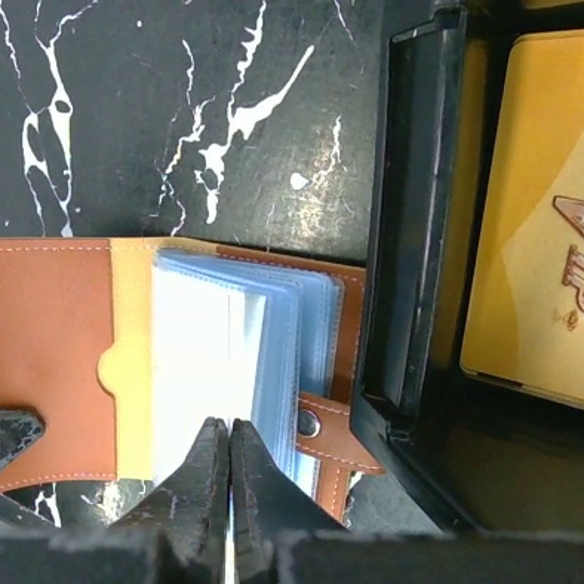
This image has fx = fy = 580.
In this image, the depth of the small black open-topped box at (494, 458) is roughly 14 cm.
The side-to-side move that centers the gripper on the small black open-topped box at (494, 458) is 6 cm right.
